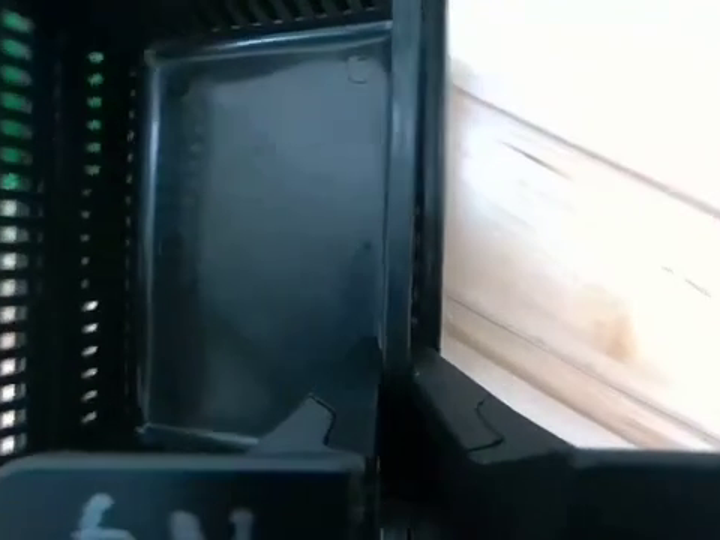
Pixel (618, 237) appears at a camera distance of 15.6 cm.
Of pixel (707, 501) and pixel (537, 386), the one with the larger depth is pixel (537, 386).
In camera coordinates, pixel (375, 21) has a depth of 14.1 cm.
